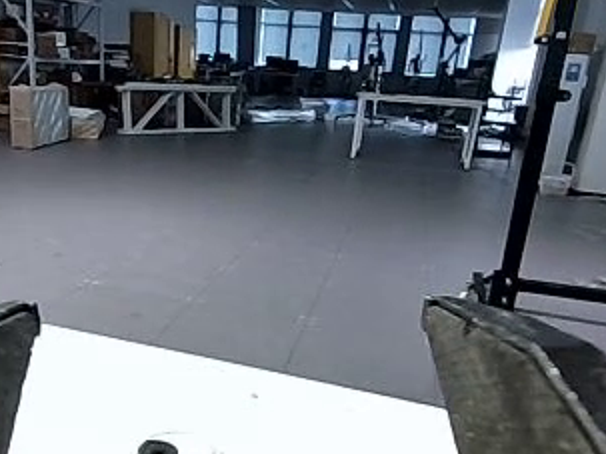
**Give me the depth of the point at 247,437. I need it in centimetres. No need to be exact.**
39 centimetres

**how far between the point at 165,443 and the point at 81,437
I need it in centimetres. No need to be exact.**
6 centimetres

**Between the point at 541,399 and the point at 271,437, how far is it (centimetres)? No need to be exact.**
35 centimetres

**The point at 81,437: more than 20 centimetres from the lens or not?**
yes

